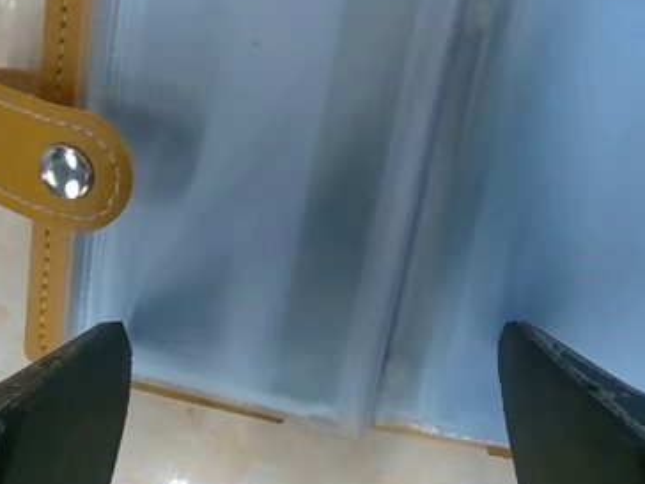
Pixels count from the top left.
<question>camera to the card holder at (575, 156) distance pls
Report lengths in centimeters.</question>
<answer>Approx. 14.5 cm</answer>
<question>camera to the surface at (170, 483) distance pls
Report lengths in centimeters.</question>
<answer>Approx. 17.7 cm</answer>
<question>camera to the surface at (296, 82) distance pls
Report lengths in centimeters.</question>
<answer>Approx. 14.6 cm</answer>
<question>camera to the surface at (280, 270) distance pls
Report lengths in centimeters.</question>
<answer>Approx. 15.7 cm</answer>
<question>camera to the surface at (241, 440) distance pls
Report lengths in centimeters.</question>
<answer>Approx. 17.2 cm</answer>
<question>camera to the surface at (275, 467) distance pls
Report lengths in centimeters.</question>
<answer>Approx. 17.3 cm</answer>
